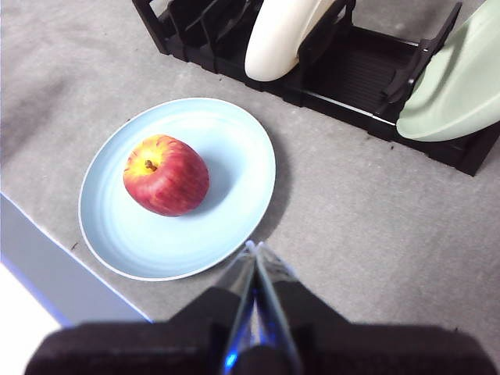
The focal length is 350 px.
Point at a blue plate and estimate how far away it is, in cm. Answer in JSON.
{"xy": [226, 157], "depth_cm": 37.3}
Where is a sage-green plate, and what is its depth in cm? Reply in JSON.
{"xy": [461, 74], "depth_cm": 33.4}
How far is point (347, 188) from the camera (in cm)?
33.2
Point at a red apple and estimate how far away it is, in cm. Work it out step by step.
Position in the image: (166, 175)
Endpoints: (131, 151), (201, 201)
Span in pixels = sqrt((201 - 131)^2 + (201 - 151)^2) = 86 px
Actual span: about 7.6 cm
Distance = focal length * actual span / span in pixels = 350 * 7.6 / 86 = 30.9 cm
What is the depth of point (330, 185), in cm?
33.7
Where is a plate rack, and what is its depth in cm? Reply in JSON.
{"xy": [351, 77], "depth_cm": 38.8}
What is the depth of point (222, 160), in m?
0.374
